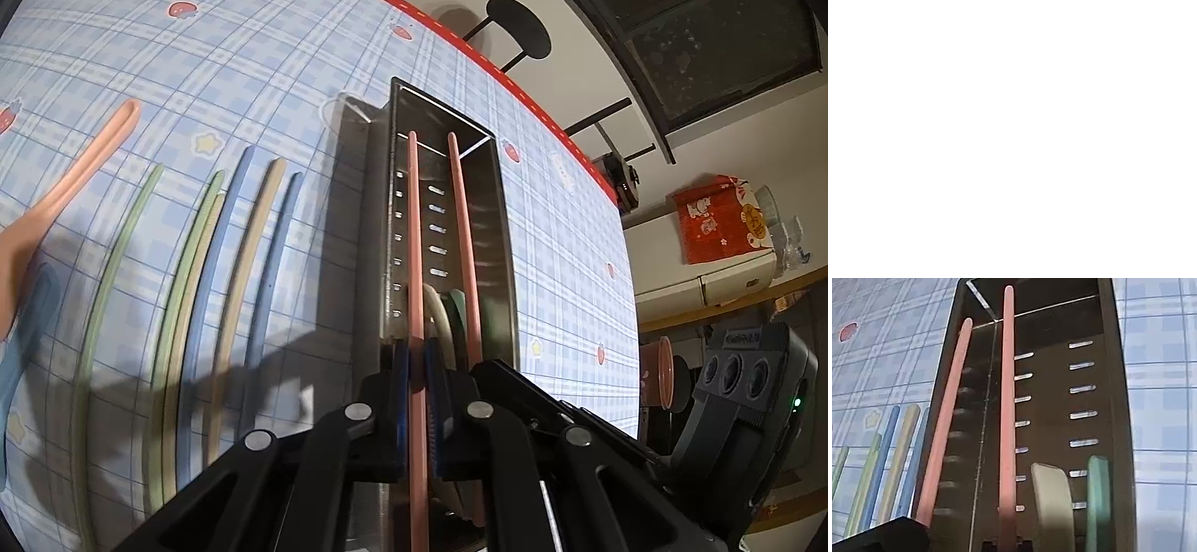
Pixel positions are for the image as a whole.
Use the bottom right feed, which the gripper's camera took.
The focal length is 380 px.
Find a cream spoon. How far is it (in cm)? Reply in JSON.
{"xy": [1053, 507], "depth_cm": 16.0}
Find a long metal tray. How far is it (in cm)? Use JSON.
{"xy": [1121, 390], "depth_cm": 14.1}
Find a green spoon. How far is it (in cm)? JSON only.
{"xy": [1096, 513], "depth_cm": 14.7}
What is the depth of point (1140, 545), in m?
0.152
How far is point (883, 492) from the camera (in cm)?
23.4
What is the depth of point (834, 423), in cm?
29.5
